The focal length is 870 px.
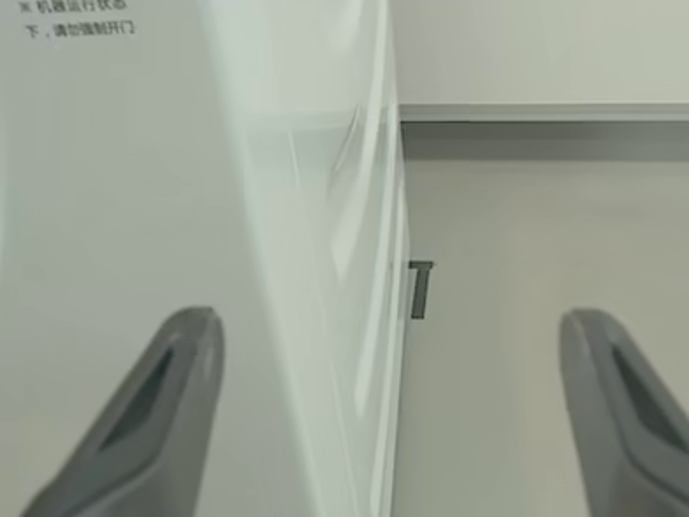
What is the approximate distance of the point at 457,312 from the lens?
0.729 metres

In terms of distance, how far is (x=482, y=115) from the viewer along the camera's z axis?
867mm

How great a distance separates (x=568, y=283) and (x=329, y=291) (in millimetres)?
451

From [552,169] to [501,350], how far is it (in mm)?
271

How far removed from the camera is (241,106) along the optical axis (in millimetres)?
227

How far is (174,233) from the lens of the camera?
24.9cm

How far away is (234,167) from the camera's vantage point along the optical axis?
233 mm

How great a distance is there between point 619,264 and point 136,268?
591mm

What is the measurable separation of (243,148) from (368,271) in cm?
24.1

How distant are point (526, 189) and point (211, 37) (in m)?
0.689

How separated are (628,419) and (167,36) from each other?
16.0 cm

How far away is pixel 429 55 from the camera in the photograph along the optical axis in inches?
32.72

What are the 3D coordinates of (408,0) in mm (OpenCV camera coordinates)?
(59, -239, 795)

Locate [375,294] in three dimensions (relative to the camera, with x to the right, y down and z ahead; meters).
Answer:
(0.017, 0.020, 0.499)

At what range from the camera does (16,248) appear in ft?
0.843

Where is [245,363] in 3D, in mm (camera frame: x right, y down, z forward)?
(-32, 34, 281)

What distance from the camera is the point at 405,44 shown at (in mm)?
824

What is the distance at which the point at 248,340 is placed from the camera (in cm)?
27.4
